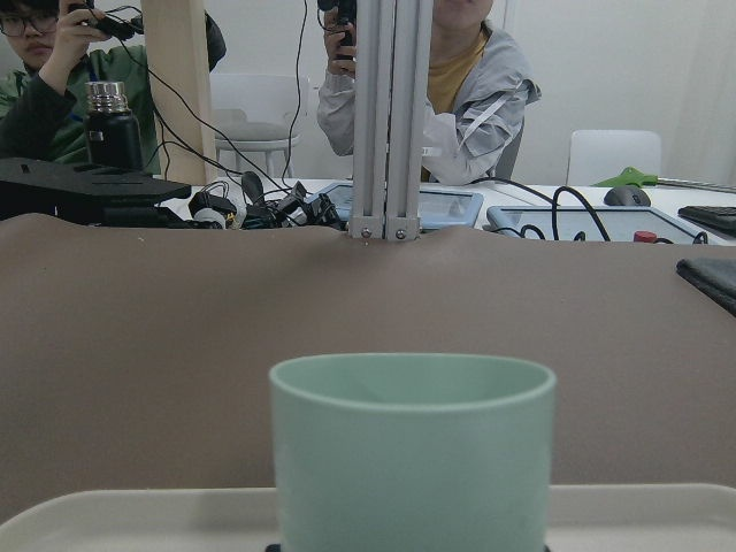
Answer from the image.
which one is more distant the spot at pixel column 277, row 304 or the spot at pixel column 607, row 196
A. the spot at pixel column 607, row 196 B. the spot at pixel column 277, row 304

A

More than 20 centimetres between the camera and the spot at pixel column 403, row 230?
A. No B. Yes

B

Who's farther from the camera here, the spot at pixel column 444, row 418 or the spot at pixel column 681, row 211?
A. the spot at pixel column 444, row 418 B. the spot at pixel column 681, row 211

B

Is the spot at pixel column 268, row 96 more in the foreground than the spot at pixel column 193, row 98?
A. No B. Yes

A

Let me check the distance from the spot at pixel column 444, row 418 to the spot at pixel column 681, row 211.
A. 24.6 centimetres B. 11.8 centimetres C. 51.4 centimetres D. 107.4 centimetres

D

